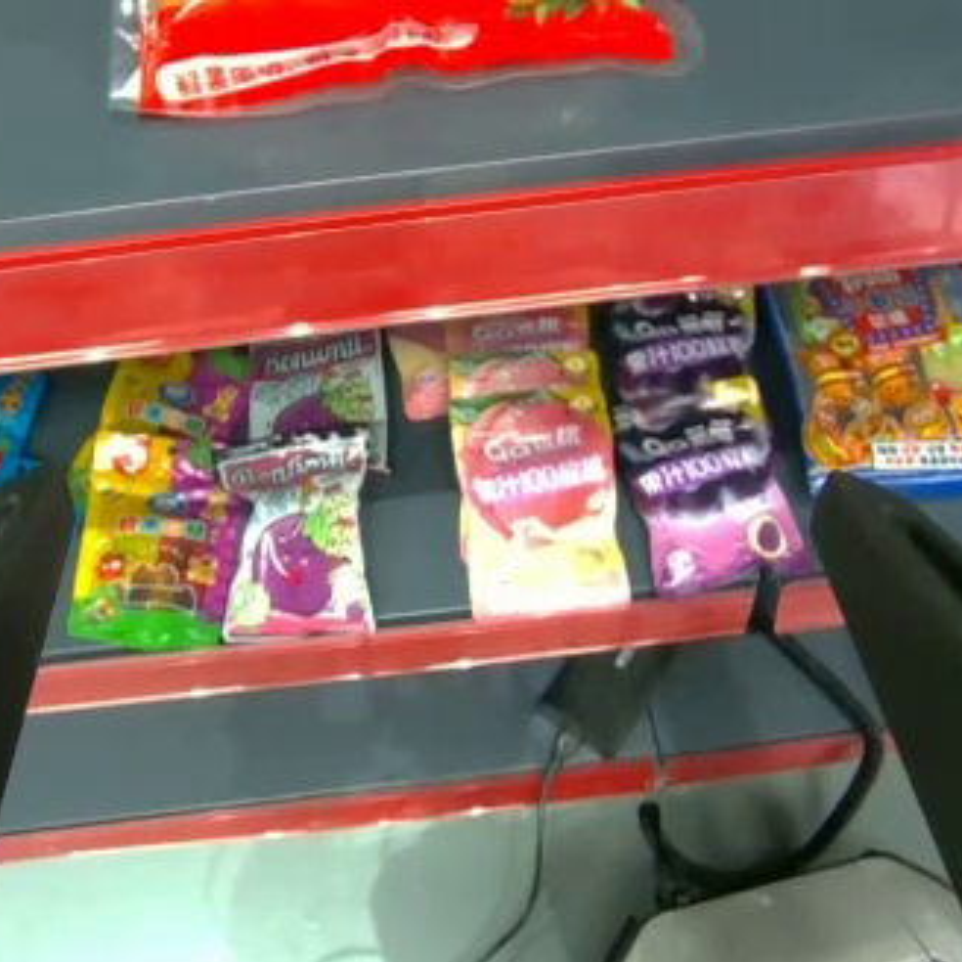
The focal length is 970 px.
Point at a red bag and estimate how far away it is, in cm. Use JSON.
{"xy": [233, 57], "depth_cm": 31.6}
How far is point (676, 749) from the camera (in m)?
1.047
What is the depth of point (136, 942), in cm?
107.6
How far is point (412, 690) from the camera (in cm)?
106.0
